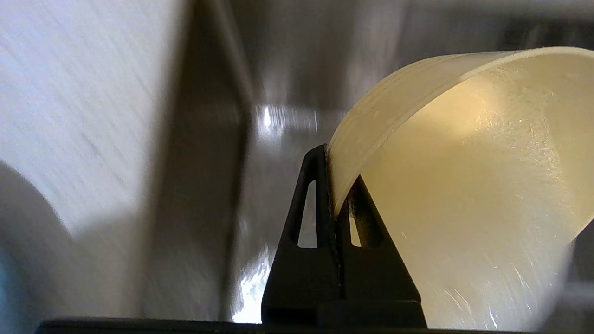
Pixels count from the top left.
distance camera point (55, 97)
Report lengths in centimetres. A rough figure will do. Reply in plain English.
The camera sees point (55, 97) at a depth of 16 cm.

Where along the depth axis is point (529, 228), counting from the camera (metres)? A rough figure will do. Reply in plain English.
Point (529, 228) is at a depth of 0.15 m.

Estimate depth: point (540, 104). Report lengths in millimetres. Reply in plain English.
Point (540, 104) lies at roughly 133 mm from the camera.

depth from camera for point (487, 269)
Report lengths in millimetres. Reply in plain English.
Measured from the camera, point (487, 269) is 155 mm away.

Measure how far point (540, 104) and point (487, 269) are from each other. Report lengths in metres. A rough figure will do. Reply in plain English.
Point (540, 104) and point (487, 269) sit about 0.08 m from each other.

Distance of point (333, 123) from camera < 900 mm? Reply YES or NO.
YES

